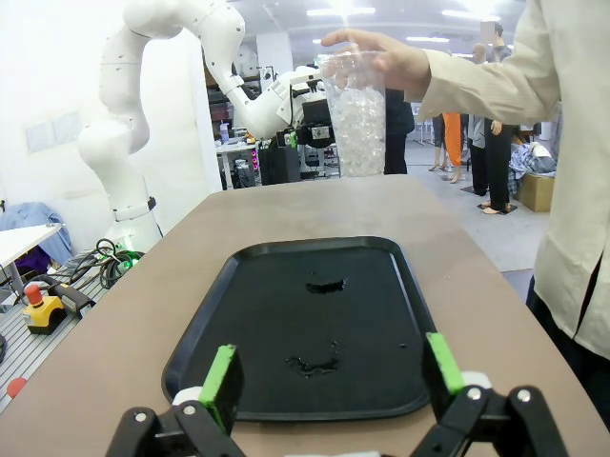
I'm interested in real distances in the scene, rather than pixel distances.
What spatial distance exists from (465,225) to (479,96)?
8.480ft

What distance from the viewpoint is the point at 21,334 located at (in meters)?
0.587

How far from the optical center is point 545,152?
2734mm

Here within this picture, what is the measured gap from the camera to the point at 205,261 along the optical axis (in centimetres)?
54.4

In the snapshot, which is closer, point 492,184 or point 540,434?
point 540,434

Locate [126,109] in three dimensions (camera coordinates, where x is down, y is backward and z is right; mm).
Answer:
(-331, -766, -436)

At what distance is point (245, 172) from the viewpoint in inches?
145.42

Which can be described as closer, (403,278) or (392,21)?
(403,278)

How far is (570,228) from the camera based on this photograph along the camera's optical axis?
33.3 centimetres

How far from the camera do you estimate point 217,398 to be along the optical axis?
0.105m

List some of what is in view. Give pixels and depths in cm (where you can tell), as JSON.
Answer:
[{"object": "tray", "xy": [276, 333], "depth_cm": 34.6}, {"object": "iced cup", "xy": [356, 119]}]

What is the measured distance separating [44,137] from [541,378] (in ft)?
8.801

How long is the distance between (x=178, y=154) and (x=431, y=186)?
9.670 feet

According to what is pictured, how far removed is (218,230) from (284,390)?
0.457 metres

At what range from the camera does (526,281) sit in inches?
71.94

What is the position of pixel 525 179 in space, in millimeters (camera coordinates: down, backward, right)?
(-577, -2808, 2175)

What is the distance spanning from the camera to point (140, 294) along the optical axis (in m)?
0.466

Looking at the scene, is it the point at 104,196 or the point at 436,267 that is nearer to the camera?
the point at 436,267
